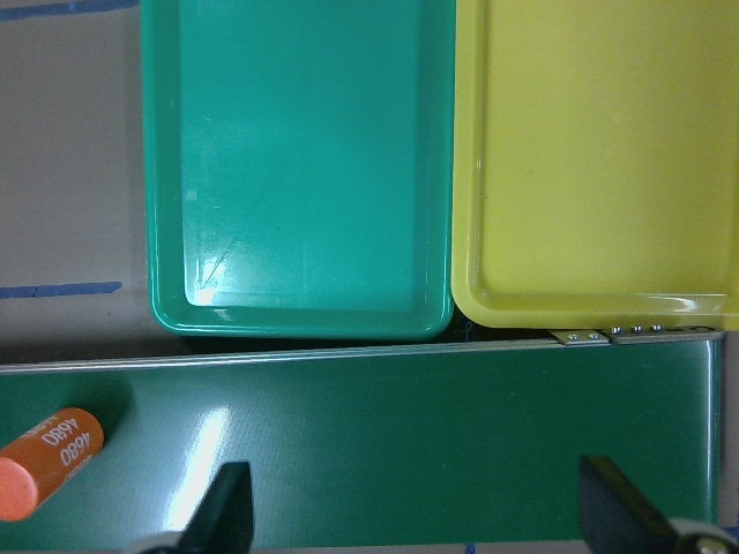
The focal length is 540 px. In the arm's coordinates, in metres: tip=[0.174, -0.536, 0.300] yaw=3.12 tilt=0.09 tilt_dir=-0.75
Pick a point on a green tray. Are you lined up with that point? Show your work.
Green tray: at (298, 114)
Spot straight below the gripper: (410, 329)
Error right in the image ~ -0.089 m
Error up in the image ~ 0.178 m
Image right, in the arm's axes = (cos(yaw), sin(yaw)) = (cos(3.12), sin(3.12)) = (-1.000, 0.022)
Image up, in the arm's axes = (-sin(yaw), cos(yaw)) = (-0.022, -1.000)
Move = error right * image right + error up * image up = -0.089 * (-1.000, 0.022) + 0.178 * (-0.022, -1.000) = (0.085, -0.180) m
New position = tip + move = (0.174, -0.536) + (0.085, -0.180) = (0.259, -0.716) m
Length of the move = sqrt(0.085**2 + (-0.180)**2) = 0.199 m
Lined up (within 0.02 m)? 0.199 >= 0.02, so no
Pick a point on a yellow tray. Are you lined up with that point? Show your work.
Yellow tray: at (596, 126)
Spot straight below the gripper: (410, 329)
Error right in the image ~ 0.153 m
Error up in the image ~ 0.161 m
Image right, in the arm's axes = (cos(yaw), sin(yaw)) = (cos(3.12), sin(3.12)) = (-1.000, 0.022)
Image up, in the arm's axes = (-sin(yaw), cos(yaw)) = (-0.022, -1.000)
Move = error right * image right + error up * image up = 0.153 * (-1.000, 0.022) + 0.161 * (-0.022, -1.000) = (-0.157, -0.158) m
New position = tip + move = (0.174, -0.536) + (-0.157, -0.158) = (0.017, -0.694) m
Length of the move = sqrt((-0.157)**2 + (-0.158)**2) = 0.223 m
Lined up (within 0.02 m)? 0.223 >= 0.02, so no
